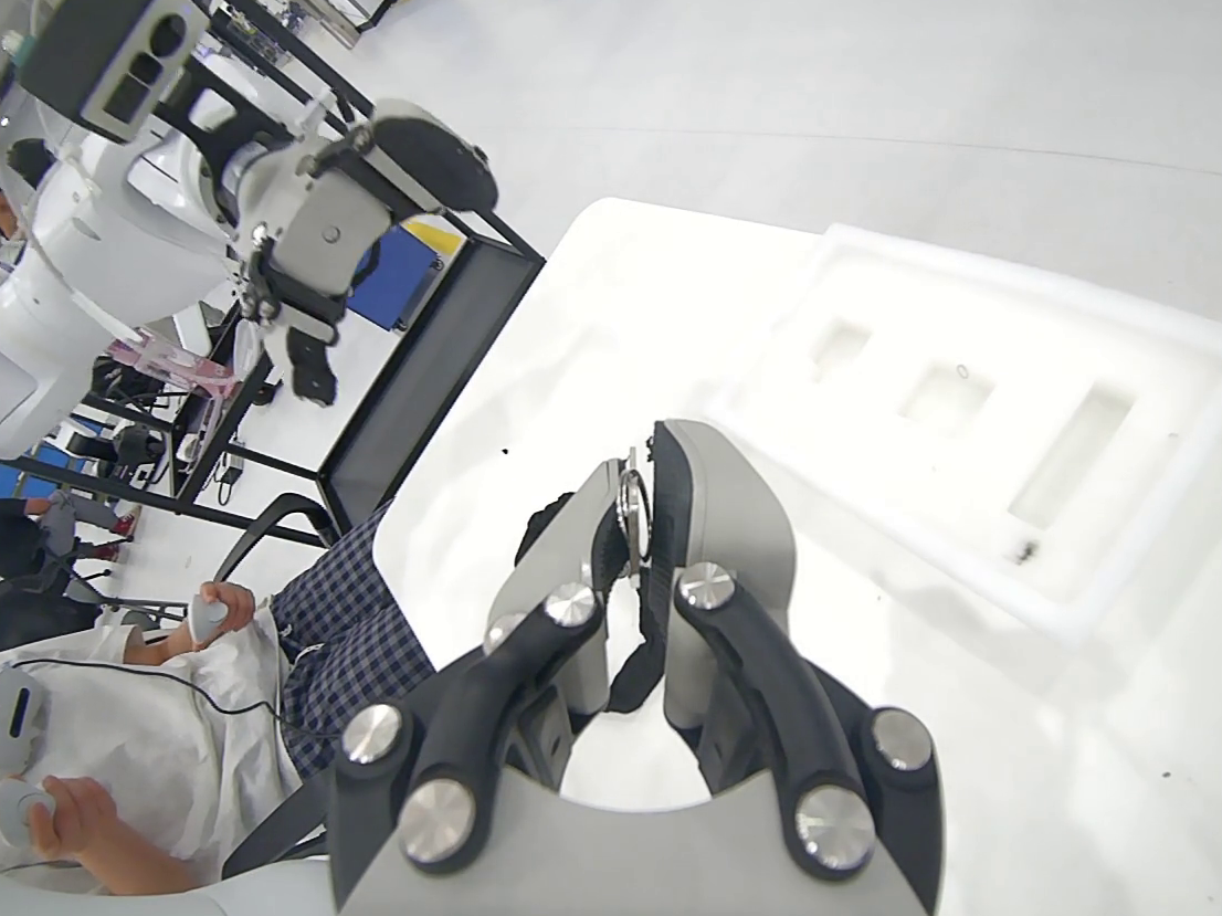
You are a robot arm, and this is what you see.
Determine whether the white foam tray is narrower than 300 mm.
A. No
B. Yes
B. Yes
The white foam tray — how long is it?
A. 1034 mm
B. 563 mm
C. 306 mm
C. 306 mm
